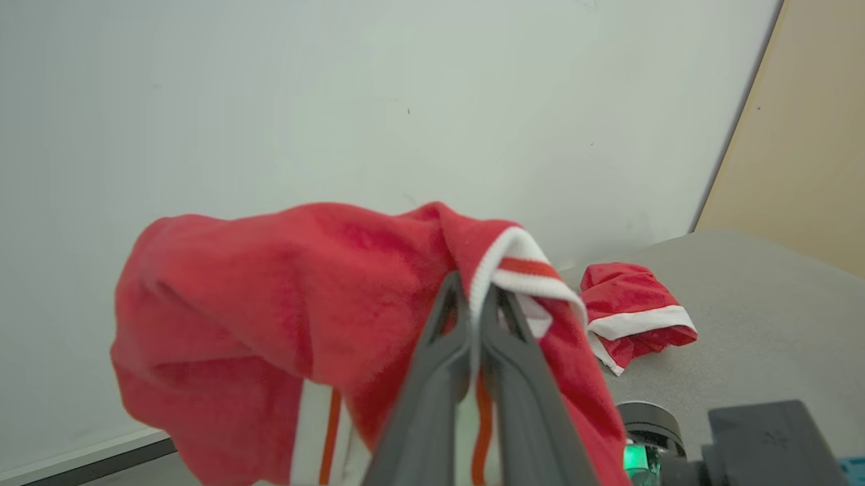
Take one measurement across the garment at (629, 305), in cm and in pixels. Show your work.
Real size ~ 14.3 cm
Opposite edges: (610, 263), (650, 351)
Size in pixels = sqrt((650 - 610)**2 + (351 - 263)**2) = 97 px
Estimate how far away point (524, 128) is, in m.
0.89
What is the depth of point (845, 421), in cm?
50.1
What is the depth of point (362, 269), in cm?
11.0
